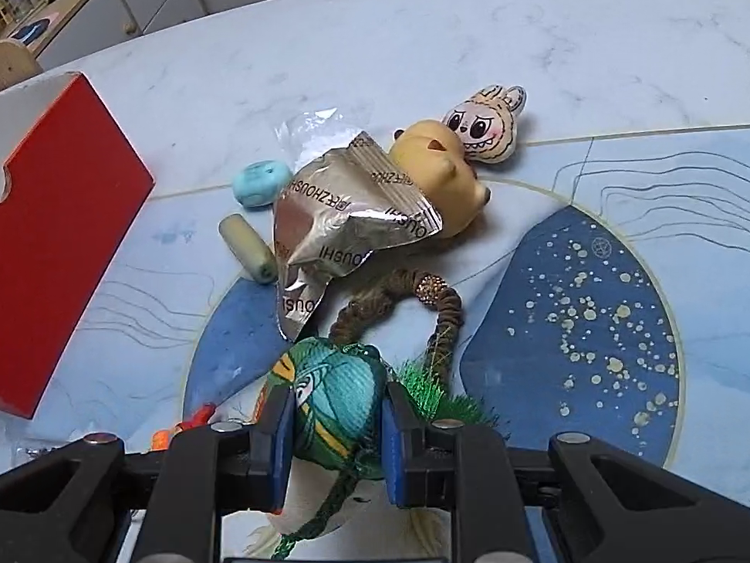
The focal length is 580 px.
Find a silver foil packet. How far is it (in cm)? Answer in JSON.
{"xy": [351, 203], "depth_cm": 27.7}
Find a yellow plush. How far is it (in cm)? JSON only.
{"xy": [428, 150], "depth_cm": 28.3}
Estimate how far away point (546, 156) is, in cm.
32.3
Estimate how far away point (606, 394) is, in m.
0.224
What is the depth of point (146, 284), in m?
0.355
